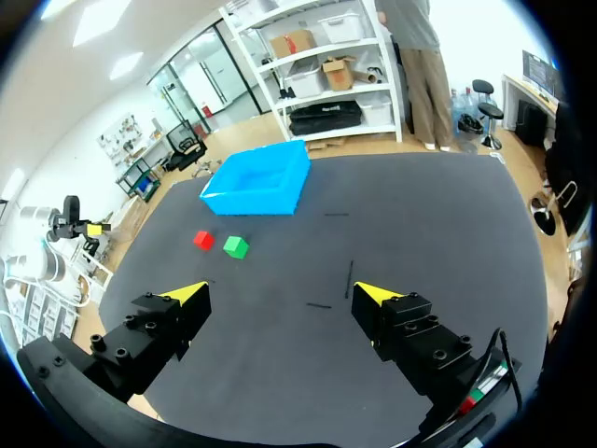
Relative to the camera, point x=187, y=189 sits at a depth of 690 mm.
Measured in 3D, the distance from point x=139, y=177 to point x=245, y=282 is 4349 mm.
Looking at point x=245, y=282 and point x=178, y=128, what sits nearer the lens is point x=245, y=282.
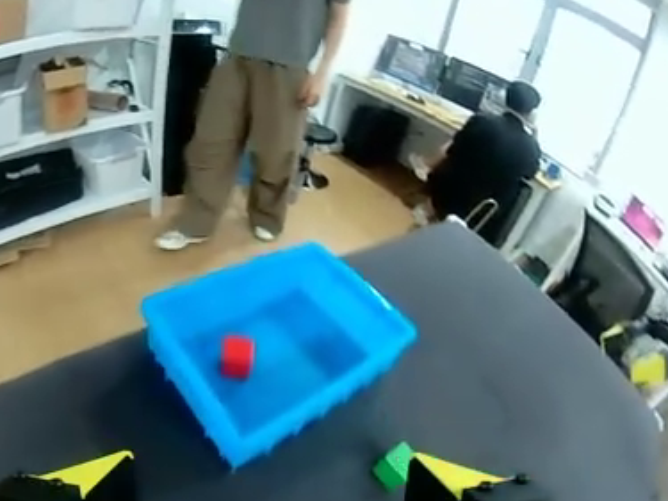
Relative to the camera, point x=453, y=45 sits at a depth of 2929 mm.
Measured in 3D, the distance from point x=48, y=462 to point x=116, y=494 is 249 mm.
Looking at point x=574, y=300 and point x=48, y=462, what sits nearer the lens is point x=48, y=462.
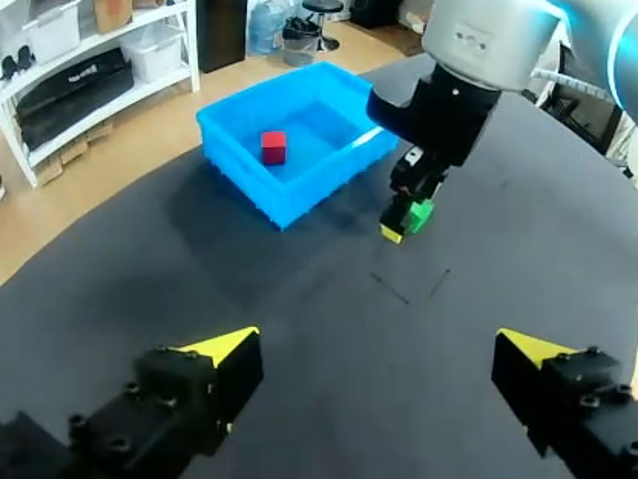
Relative to the camera, point x=126, y=79 sits at a depth of 1327 mm.
Measured in 3D, the distance from point x=232, y=307 to point x=126, y=79 is 1656 mm.
Looking at point x=419, y=229 and point x=232, y=307, what sits nearer the lens is point x=232, y=307.
